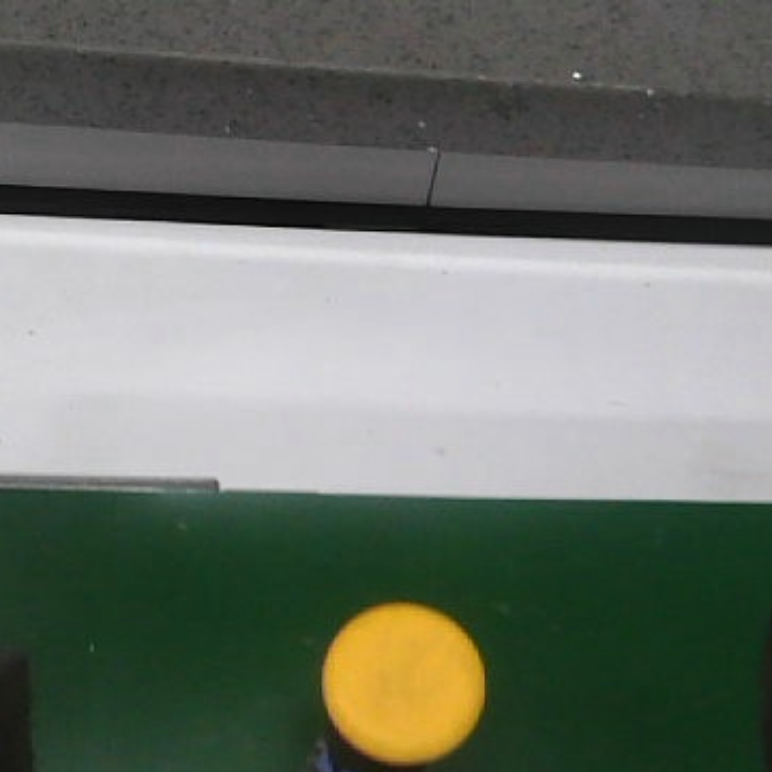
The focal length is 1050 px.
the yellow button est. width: 38 mm.
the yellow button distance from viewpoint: 252 mm.
